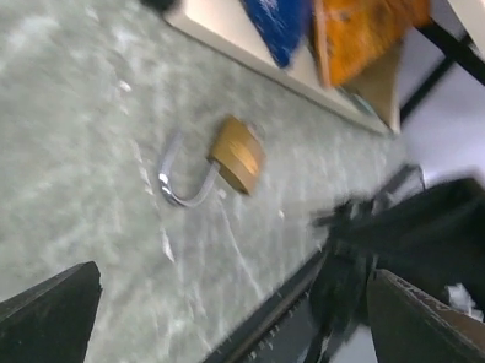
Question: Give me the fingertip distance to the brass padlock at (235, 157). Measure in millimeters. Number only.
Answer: 322

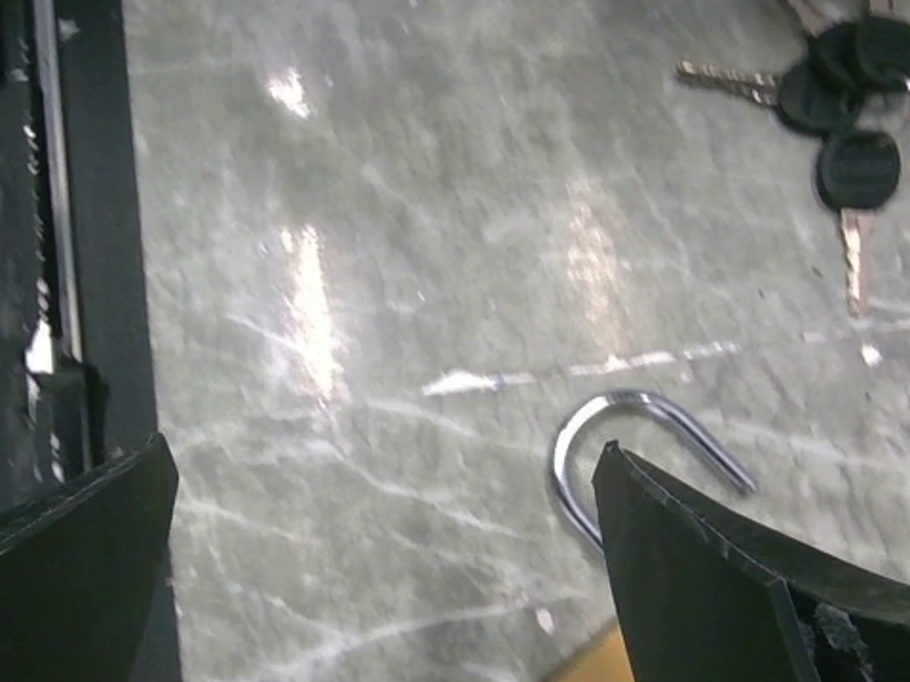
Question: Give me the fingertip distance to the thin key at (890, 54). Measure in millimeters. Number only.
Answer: 228

